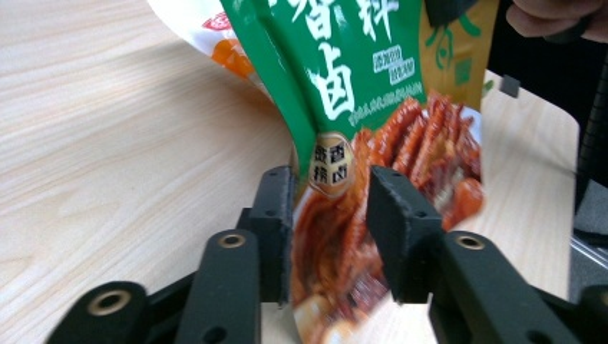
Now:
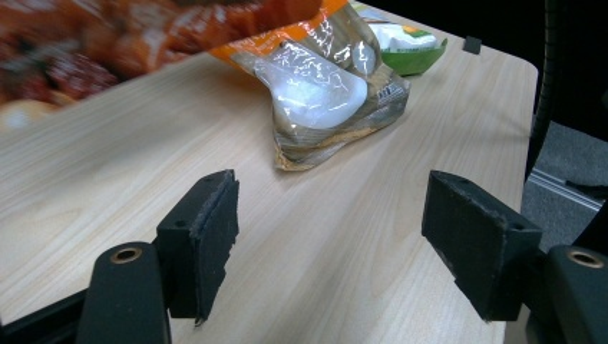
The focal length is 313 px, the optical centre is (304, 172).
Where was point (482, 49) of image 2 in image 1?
[520, 92]
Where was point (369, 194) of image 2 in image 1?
hidden
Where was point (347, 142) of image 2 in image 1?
hidden
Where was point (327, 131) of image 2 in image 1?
hidden
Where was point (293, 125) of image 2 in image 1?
hidden
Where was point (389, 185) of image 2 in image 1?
hidden
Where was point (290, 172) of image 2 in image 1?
hidden
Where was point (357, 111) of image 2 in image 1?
hidden
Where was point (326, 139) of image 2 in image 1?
hidden
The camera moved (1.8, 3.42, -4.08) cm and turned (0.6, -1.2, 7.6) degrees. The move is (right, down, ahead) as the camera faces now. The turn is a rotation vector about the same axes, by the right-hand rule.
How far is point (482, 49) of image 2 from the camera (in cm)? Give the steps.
Same point in image 1: (520, 92)
Lens distortion: small
Corrected for the turn = (520, 92) rotated by (-0.6, 1.2, -7.6) degrees = (517, 66)
Disparity in x = 517 - 482 = 35 px
Pixels from centre = 517 - 304 = 213 px
Depth = (focal length · move right - pixels from centre · move ahead) / disparity = (313 · 1.8 - 213 · (-4.08)) / 35 = (563.4 - (-869.04)) / 35 = 1432.44 / 35 = 40.9 cm
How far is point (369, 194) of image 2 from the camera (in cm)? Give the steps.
Same point in image 1: hidden, so can't triangulate
Depth by eye ≈ 21.8 cm
